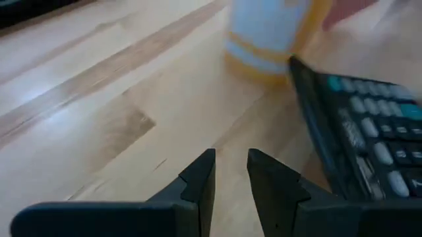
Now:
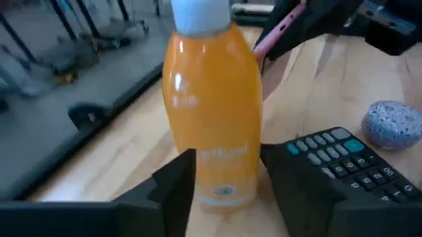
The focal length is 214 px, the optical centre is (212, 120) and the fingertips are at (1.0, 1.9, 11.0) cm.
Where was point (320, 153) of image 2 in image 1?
[367, 102]
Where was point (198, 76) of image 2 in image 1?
out of view
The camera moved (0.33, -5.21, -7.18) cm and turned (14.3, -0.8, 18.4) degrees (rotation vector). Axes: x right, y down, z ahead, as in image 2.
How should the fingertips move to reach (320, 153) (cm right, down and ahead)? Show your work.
Same point in image 1: (367, 102)
Lens distortion: small
With the camera's turn undone = (367, 102) rotated by (-14.3, 0.8, -18.4) degrees = (364, 106)
Disparity in y = 106 − 153 = -47 px
Pixels from centre = 106 − 120 = -14 px
Depth = (focal length × move down − pixels from centre × move ahead) ÷ disparity = (214 × (-5.21) − (-14) × (-7.18)) ÷ (-47) = (-1114.94 − 100.52) ÷ (-47) = -1215.46 ÷ (-47) = 25.9 cm
Right of the camera = (x − centre x) × depth ÷ focal length = (320 − 212) × 25.9 ÷ 214 = 13.1 cm
Down from the camera = (y − centre y) × depth ÷ focal length = (153 − 120) × 25.9 ÷ 214 = 4.0 cm
Offset = (right, down, depth) − fingertips = (13.1, 4.0, 25.9) − (1.0, 1.9, 11.0) = (12.1, 2.1, 14.9) cm
Would the fingertips close on that exact spot? no
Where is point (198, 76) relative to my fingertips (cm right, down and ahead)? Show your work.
Same point in image 1: out of view, so can't triangulate
Depth ≈ 12.4 cm
Right of the camera = (x − centre x) × depth ÷ focal length = (198 − 212) × 12.4 ÷ 214 = -0.8 cm
Down from the camera = (y − centre y) × depth ÷ focal length = (76 − 120) × 12.4 ÷ 214 = -2.5 cm
Offset = (right, down, depth) − fingertips = (-0.8, -2.5, 12.4) − (1.0, 1.9, 11.0) = (-1.8, -4.4, 1.4) cm
Would the fingertips close on that exact spot? no
